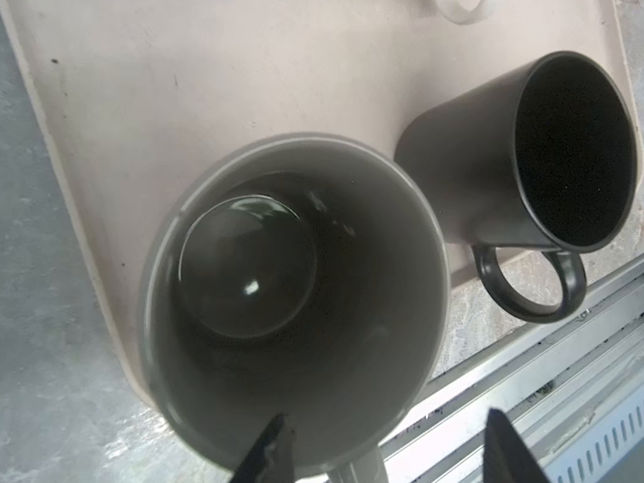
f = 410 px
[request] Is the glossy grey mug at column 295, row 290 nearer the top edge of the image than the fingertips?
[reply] Yes.
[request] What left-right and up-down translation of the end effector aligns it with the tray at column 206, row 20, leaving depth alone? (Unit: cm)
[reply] Left: 8.3 cm, up: 7.3 cm.
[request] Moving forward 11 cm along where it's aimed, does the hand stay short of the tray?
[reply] Yes.
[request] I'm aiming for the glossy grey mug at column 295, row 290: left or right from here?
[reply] Left.
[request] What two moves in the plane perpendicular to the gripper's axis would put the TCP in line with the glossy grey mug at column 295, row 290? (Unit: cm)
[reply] Left: 4.1 cm, down: 4.1 cm.
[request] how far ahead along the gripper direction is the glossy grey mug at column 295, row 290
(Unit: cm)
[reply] About 10.4 cm.
